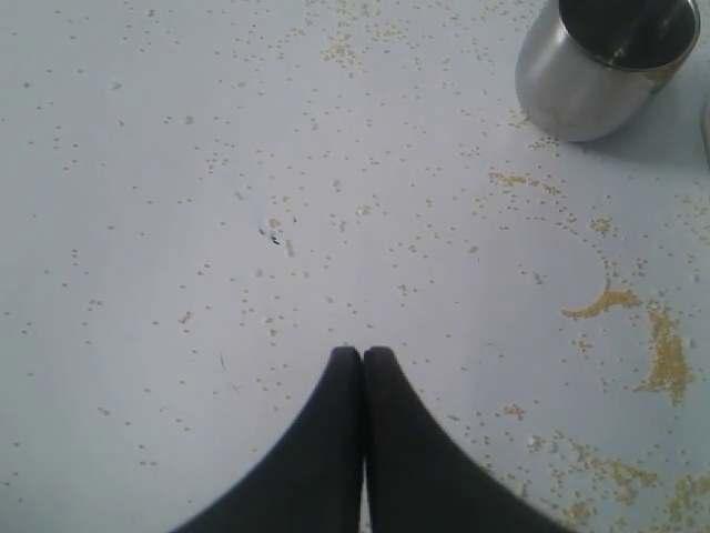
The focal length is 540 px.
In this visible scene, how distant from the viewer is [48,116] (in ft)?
1.038

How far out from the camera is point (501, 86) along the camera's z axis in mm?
327

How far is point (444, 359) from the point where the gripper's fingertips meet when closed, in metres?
0.164

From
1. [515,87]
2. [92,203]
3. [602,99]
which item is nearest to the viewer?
[602,99]

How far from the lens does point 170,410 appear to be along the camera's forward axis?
266 mm

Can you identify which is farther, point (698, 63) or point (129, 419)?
point (698, 63)

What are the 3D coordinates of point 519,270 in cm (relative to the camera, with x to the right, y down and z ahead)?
(8.8, 1.5, 29.1)

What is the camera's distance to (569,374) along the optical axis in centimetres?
27.4

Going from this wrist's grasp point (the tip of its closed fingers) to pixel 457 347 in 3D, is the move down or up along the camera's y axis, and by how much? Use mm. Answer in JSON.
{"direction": "down", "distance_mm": 21}

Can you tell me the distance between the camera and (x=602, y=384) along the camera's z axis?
0.896ft

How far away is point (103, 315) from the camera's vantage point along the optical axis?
280 millimetres

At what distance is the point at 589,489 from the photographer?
10.17 inches

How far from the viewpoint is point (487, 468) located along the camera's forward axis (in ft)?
0.855

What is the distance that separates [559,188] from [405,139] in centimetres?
9.0

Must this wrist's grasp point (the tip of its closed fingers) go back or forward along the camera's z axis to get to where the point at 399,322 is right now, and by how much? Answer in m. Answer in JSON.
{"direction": "forward", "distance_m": 0.162}

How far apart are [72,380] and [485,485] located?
25.7 cm

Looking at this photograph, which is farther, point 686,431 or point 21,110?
point 21,110

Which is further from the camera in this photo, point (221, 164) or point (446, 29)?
point (446, 29)

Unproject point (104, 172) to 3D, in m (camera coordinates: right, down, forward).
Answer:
(-0.138, -0.039, 0.305)

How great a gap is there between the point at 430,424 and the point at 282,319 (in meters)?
0.202

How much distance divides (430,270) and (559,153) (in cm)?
10.3

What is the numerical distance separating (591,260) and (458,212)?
0.074 metres

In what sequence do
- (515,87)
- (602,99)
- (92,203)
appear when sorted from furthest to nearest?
(515,87)
(92,203)
(602,99)

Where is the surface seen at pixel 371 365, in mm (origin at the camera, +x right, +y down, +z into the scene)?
(3, 24, 105)

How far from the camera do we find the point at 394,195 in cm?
30.4

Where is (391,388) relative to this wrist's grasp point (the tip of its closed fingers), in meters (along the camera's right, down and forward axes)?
(0.005, -0.006, -0.024)

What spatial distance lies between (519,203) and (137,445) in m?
0.231
